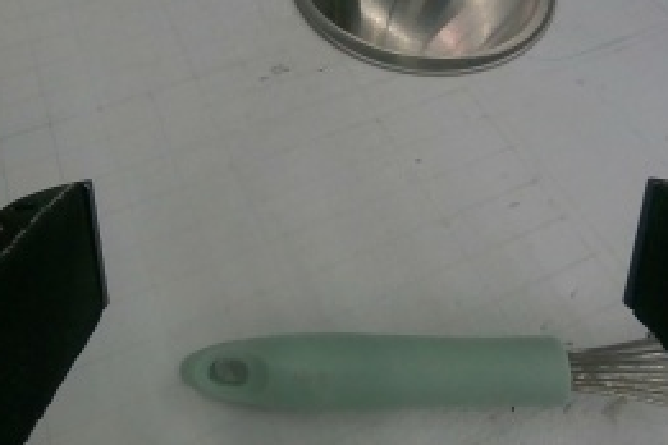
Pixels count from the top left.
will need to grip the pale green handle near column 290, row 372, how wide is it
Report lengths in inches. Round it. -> 1 in
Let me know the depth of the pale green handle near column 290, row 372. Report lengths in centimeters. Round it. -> 18 cm
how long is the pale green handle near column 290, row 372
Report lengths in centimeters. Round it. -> 12 cm
